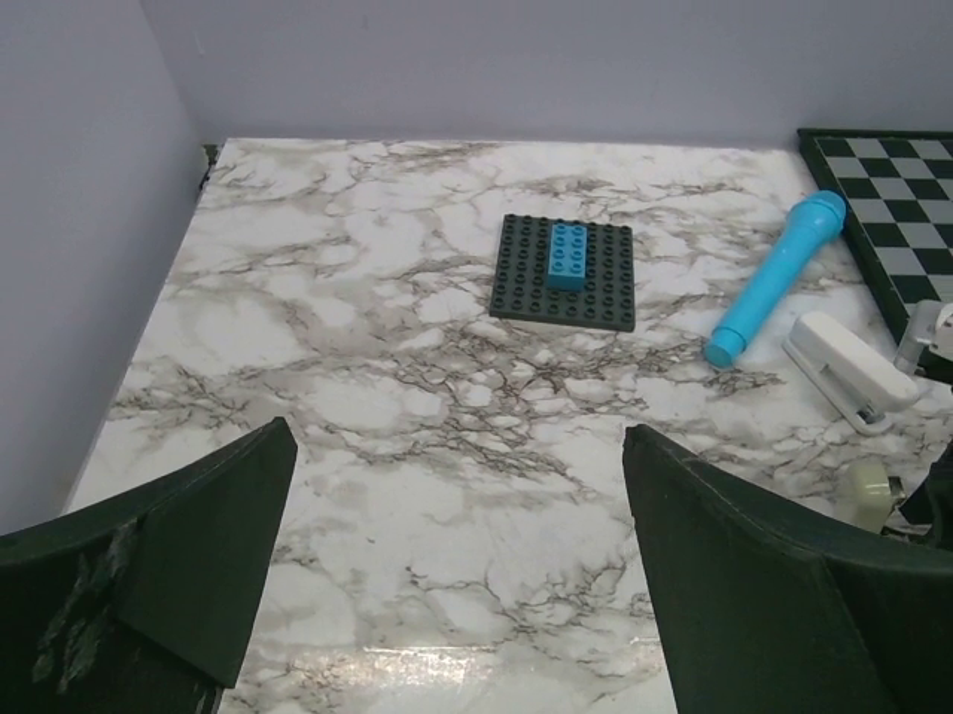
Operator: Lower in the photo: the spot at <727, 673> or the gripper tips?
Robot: The spot at <727, 673>
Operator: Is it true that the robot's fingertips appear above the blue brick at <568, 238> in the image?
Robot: No
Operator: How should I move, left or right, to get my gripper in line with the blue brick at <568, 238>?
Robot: Right
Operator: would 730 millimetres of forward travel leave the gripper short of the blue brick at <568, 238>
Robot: No
